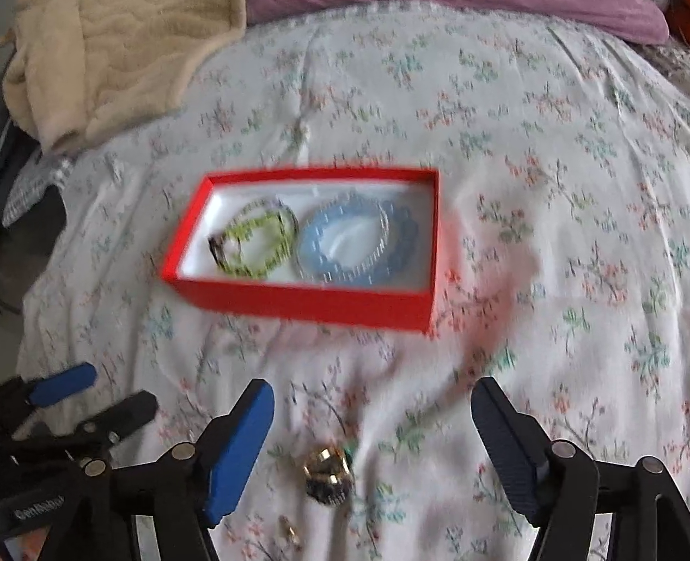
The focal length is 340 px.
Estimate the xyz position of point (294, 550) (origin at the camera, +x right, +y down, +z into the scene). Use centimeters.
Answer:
(-3.6, 16.7, 15.9)

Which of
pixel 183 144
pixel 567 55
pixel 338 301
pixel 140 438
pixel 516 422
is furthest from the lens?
pixel 183 144

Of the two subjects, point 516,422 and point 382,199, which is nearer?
point 516,422

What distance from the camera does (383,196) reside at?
0.715 ft

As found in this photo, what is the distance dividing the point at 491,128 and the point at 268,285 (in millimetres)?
246

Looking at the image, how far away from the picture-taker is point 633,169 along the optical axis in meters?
0.218

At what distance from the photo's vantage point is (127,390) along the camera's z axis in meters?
0.234

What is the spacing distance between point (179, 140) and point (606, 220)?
0.482 metres

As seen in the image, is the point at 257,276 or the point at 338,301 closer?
the point at 338,301

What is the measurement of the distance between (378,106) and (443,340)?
0.237 metres

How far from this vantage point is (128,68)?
1.440 feet

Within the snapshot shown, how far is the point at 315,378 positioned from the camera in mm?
208

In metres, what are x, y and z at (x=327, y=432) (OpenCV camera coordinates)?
(-0.012, 0.094, 0.195)

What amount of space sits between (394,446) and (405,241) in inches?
4.93

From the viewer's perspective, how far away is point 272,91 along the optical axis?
337 mm

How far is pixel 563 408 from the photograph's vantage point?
0.527 feet

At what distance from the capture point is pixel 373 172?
0.708 ft
